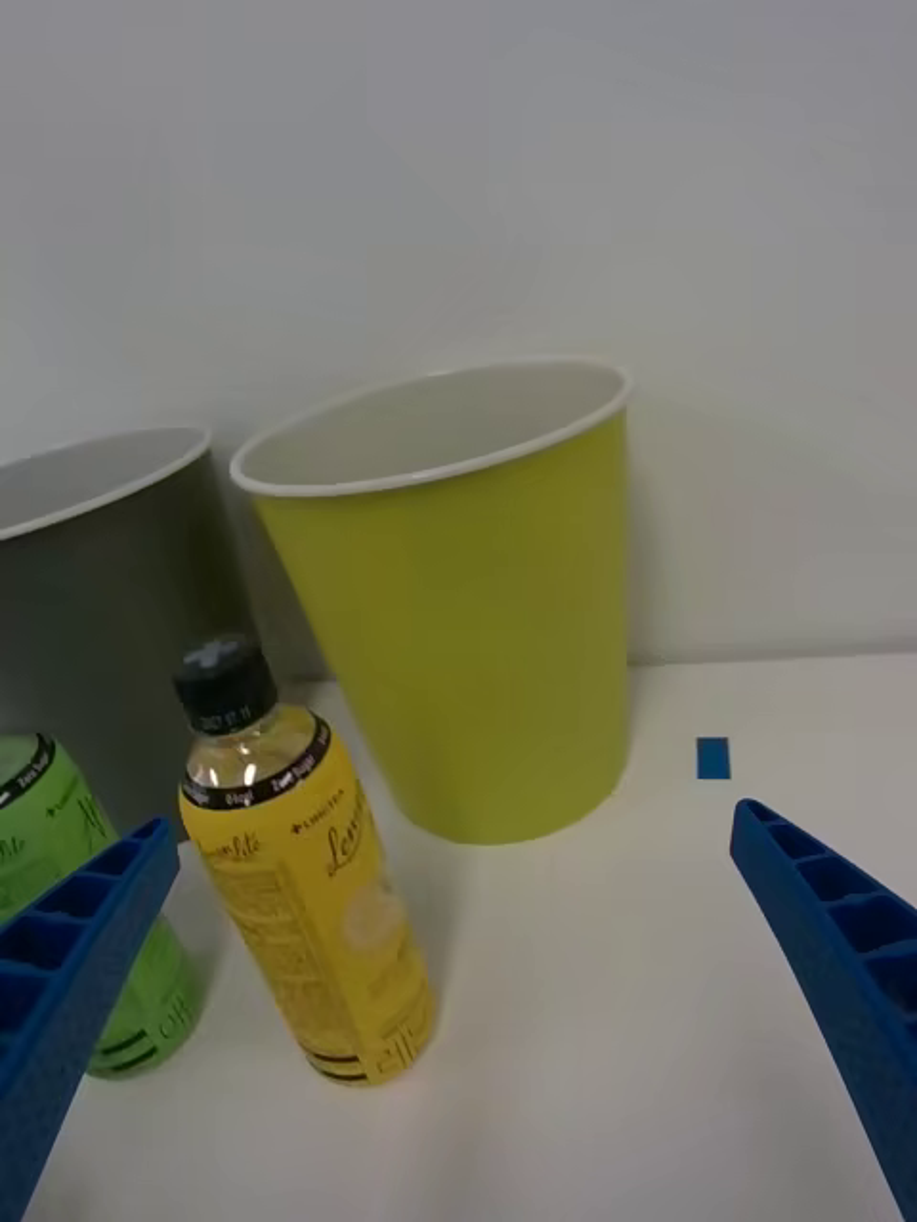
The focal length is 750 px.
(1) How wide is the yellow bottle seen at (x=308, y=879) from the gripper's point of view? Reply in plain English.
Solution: roughly 2.4 in
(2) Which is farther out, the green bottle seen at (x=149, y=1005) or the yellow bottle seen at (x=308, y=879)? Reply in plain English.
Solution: I'd go with the green bottle.
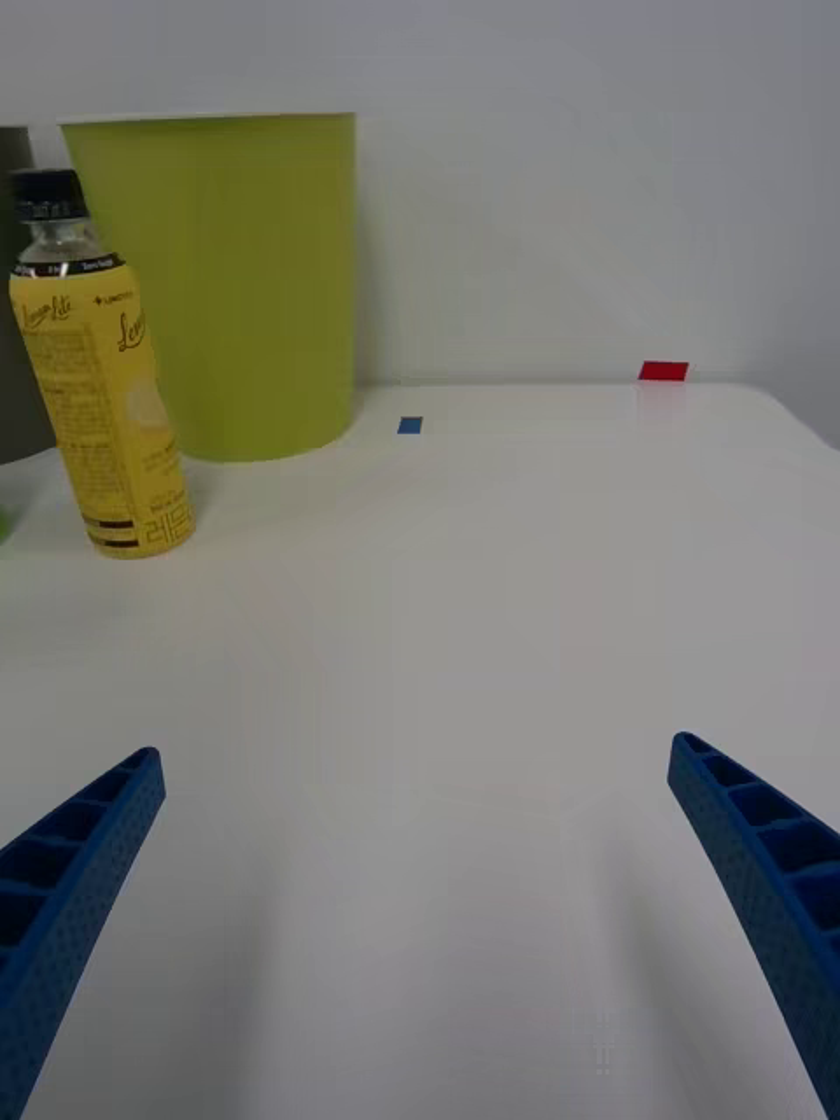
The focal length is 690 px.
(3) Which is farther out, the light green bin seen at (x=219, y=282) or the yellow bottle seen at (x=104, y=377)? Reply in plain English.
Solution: I'd go with the light green bin.
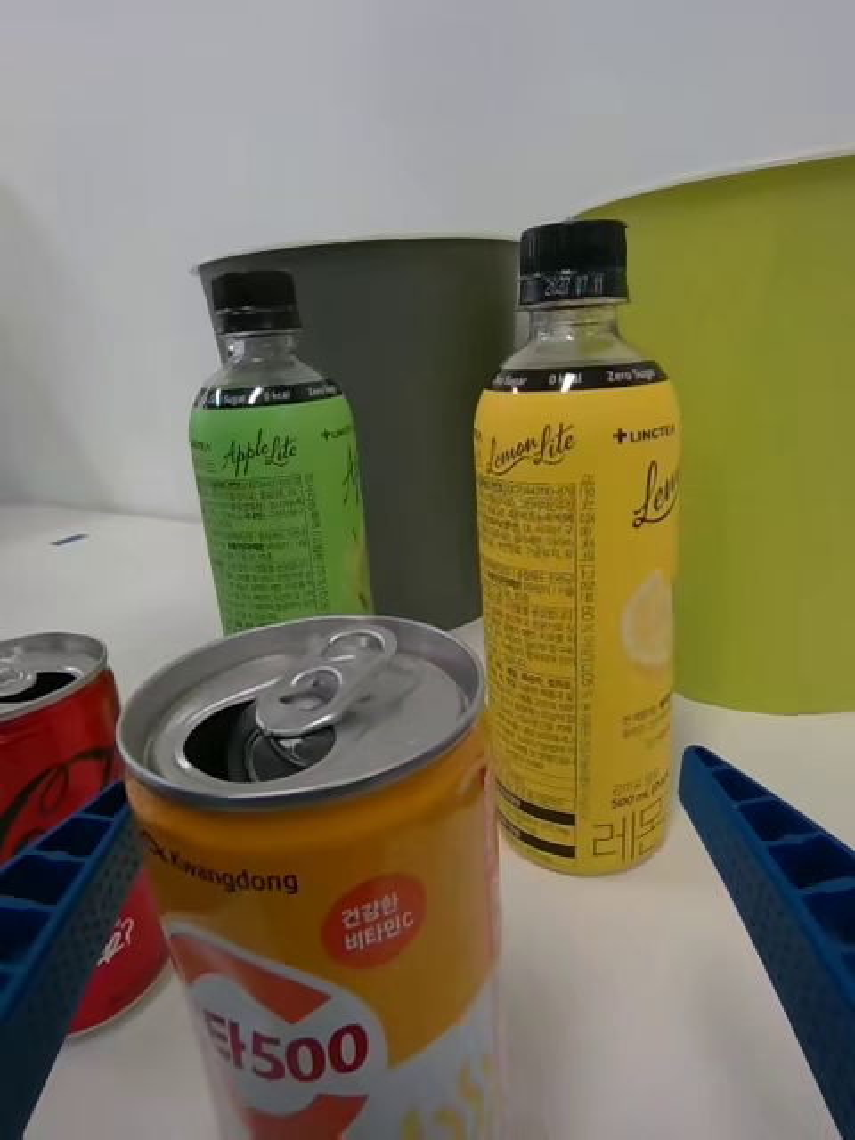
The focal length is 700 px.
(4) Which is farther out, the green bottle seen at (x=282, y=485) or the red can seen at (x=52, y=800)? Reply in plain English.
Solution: I'd go with the green bottle.
